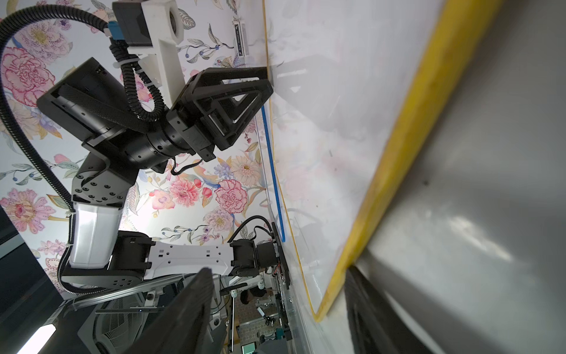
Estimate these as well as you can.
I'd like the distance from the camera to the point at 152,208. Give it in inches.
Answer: Approximately 31 in.
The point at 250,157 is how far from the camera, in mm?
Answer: About 792 mm.
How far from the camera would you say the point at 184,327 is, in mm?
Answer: Its depth is about 73 mm.
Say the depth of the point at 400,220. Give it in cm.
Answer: It's about 7 cm away.
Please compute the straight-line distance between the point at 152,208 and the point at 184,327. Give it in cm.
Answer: Around 85 cm.
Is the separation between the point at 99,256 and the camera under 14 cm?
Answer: no
